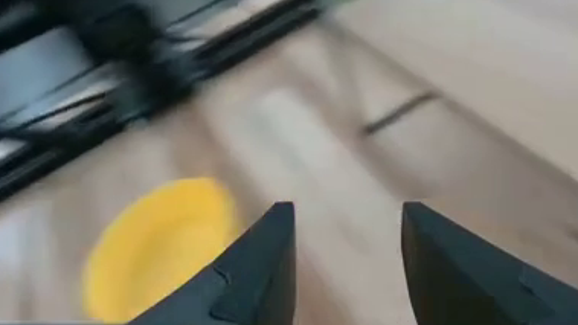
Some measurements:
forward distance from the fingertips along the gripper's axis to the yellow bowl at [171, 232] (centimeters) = 25
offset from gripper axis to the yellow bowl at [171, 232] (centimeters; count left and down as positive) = (12, 16)
